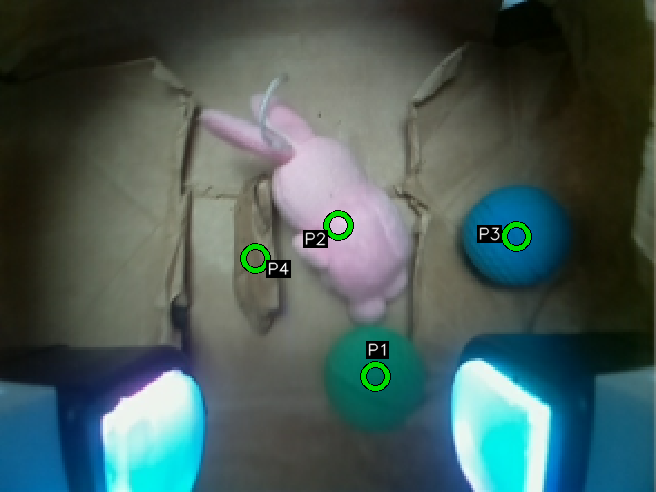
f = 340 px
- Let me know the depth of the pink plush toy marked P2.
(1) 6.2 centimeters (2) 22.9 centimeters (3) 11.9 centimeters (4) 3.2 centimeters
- (3)
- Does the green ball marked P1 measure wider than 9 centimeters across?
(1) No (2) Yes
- (1)
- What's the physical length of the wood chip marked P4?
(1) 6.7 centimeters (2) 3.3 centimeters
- (1)
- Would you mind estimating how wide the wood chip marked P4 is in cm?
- 1.7 centimeters
